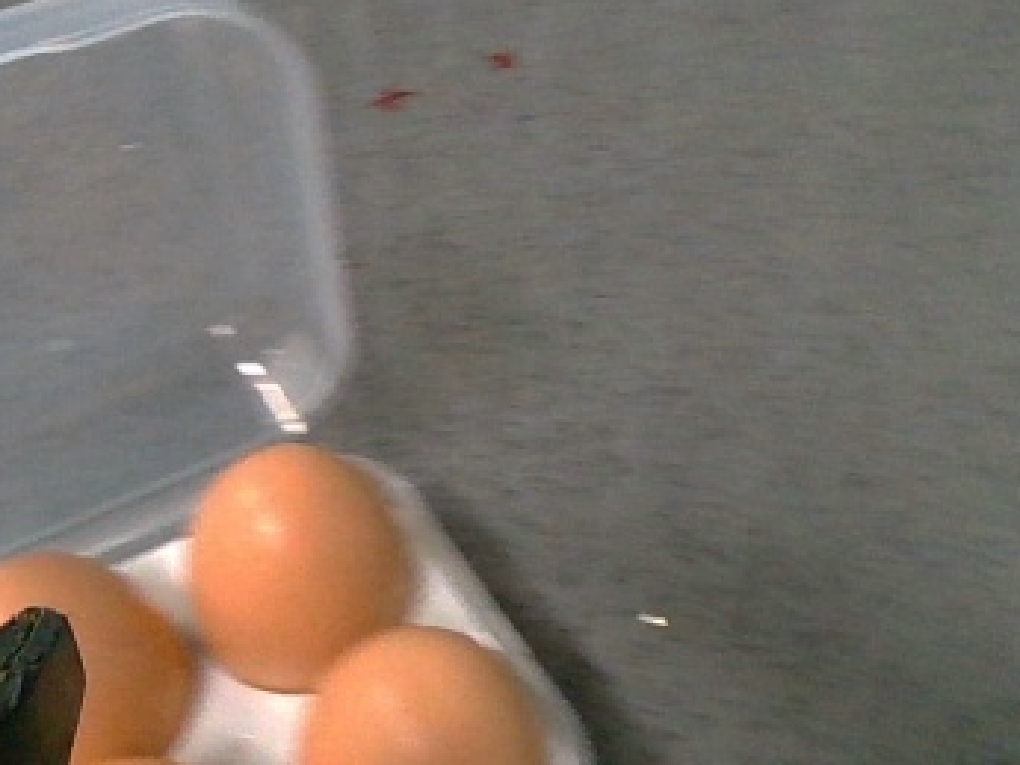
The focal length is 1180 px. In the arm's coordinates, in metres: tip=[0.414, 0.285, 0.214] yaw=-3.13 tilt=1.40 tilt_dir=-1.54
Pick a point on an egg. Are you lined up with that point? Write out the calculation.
Egg: pixel (424, 736)
Spot straight below the gripper: below the picture
Gap right in the picture ~ -0.015 m
Gap up in the picture ~ 0.039 m
Picture right, in the arm's axes = (cos(yaw), sin(yaw)) = (cos(-3.13), sin(-3.13)) = (-1.000, -0.012)
Picture up, in the arm's axes = (-sin(yaw), cos(yaw)) = (0.012, -1.000)
Move = gap right * picture right + gap up * picture up = -0.015 * (-1.000, -0.012) + 0.039 * (0.012, -1.000) = (0.015, -0.039) m
New position = tip + move = (0.414, 0.285) + (0.015, -0.039) = (0.429, 0.246) m
Length of the move = sqrt(0.015**2 + (-0.039)**2) = 0.042 m
Lined up (within 0.02 m)? 0.042 >= 0.02, so no
